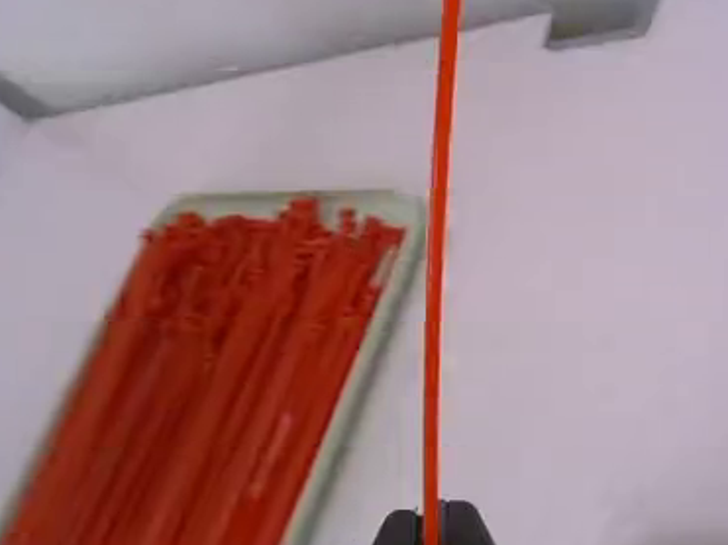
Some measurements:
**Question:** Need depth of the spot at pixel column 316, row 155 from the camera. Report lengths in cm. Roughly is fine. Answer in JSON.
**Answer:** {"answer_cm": 52}

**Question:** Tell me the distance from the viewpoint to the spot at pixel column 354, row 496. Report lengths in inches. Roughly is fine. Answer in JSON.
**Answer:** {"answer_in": 14}

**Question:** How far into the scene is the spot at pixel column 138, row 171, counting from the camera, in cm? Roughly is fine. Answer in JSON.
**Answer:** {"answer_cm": 68}

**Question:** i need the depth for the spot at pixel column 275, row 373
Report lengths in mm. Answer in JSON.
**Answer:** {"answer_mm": 423}

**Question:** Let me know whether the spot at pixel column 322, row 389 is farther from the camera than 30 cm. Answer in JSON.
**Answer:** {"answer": true}

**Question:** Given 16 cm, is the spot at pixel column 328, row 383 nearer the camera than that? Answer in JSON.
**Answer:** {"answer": false}

